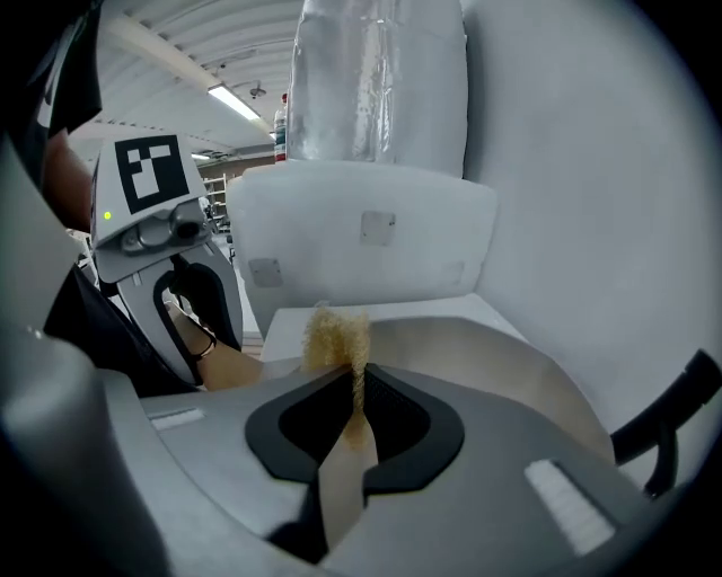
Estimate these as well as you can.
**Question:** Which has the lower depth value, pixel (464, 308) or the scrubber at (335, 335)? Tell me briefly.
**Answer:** The scrubber at (335, 335).

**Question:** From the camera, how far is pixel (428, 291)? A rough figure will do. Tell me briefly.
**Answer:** Roughly 0.35 m from the viewpoint.

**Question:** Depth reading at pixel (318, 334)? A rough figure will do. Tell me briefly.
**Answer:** Pixel (318, 334) sits about 0.12 m away.

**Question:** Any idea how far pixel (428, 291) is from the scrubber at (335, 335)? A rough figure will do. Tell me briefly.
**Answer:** Best guess: 0.28 m.

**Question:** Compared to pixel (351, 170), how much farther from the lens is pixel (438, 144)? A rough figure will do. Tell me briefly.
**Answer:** About 0.04 m.

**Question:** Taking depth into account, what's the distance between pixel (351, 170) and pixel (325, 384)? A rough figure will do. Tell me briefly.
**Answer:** They're about 0.27 m apart.

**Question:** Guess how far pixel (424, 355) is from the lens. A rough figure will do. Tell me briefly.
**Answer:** Somewhere near 0.20 m.

